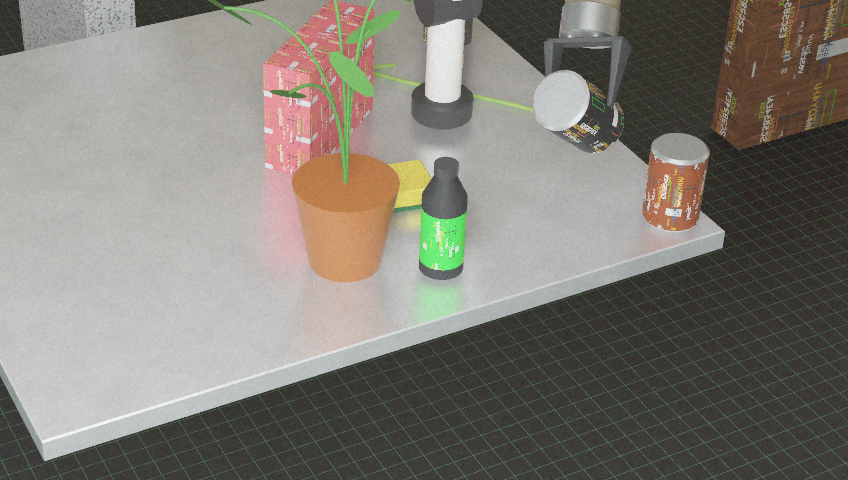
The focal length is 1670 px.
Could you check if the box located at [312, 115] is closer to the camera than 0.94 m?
No.

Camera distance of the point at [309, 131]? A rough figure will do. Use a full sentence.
The z-distance from the camera to the point at [309, 131] is 2.2 m.

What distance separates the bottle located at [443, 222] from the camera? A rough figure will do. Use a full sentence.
The distance between the lens and the bottle located at [443, 222] is 2.0 m.

